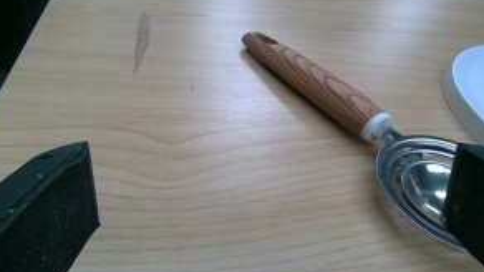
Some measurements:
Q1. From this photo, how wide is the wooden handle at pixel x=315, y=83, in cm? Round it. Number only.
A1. 2

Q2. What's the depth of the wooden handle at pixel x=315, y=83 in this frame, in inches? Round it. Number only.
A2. 8

